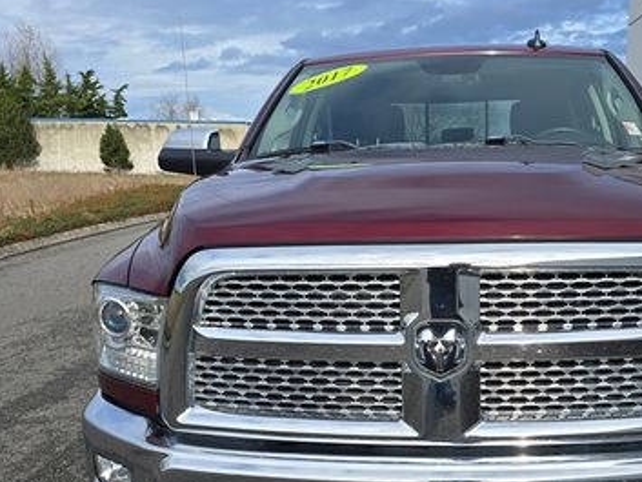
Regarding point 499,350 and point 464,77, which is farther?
point 464,77

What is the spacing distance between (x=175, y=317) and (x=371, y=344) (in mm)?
498

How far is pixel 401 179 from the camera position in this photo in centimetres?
213

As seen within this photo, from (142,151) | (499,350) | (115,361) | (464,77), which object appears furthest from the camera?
(142,151)

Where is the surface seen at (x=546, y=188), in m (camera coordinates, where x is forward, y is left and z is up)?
(1.93, -0.58, 0.14)

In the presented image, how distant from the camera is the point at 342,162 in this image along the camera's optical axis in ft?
8.42

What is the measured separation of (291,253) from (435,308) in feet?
1.19

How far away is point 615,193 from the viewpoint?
74.3 inches

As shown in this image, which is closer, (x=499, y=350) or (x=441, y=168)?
(x=499, y=350)

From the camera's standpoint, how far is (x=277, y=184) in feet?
7.41

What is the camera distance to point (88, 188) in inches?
1093

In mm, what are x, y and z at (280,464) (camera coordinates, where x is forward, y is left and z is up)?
(1817, 94, -531)

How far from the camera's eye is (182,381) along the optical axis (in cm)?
195

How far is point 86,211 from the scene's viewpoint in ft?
63.8

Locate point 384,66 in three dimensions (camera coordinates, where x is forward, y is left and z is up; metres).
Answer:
(3.66, -0.30, 0.81)

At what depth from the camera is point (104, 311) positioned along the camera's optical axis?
216cm

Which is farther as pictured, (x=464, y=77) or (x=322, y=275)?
(x=464, y=77)

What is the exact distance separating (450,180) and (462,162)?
0.31m

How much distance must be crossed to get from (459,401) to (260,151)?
1.87 m

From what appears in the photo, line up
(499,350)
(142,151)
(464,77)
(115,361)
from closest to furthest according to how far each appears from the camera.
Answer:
(499,350), (115,361), (464,77), (142,151)

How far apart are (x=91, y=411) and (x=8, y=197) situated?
20.5 metres

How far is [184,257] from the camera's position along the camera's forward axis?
197cm

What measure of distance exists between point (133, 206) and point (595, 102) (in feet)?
62.8
